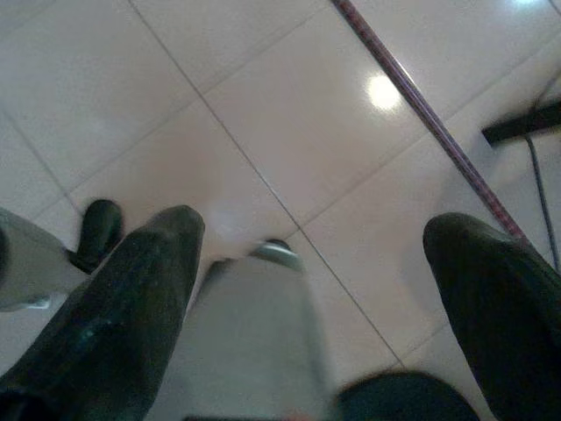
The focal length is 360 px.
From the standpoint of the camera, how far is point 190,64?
23.18 inches

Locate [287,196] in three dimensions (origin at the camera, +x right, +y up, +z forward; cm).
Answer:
(1.1, 1.8, 60.3)

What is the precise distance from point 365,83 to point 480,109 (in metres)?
0.199

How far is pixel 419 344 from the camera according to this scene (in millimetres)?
606

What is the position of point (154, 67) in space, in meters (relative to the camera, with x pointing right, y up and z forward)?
(-0.209, 0.231, 0.586)

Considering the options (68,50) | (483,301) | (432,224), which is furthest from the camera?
(68,50)

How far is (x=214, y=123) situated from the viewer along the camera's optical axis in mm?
594

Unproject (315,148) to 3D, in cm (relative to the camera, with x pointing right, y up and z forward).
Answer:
(5.8, 9.8, 60.2)

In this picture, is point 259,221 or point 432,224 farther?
point 259,221

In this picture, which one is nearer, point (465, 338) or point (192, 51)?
point (465, 338)

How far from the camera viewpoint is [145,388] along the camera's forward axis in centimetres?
6.8

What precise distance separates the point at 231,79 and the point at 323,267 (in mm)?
353

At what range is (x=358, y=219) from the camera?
0.609 m

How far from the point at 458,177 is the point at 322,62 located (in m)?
0.300

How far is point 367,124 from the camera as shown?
0.599 m

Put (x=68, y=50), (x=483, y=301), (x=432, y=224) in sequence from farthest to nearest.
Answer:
(x=68, y=50), (x=432, y=224), (x=483, y=301)

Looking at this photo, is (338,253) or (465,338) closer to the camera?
(465,338)

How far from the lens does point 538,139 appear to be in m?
0.603

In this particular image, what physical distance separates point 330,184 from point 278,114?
0.147 metres

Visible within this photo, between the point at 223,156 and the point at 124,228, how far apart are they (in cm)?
20.7

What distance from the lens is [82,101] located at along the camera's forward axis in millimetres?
584

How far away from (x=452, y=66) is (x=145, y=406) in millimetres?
669

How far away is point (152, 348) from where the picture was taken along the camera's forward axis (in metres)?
0.068
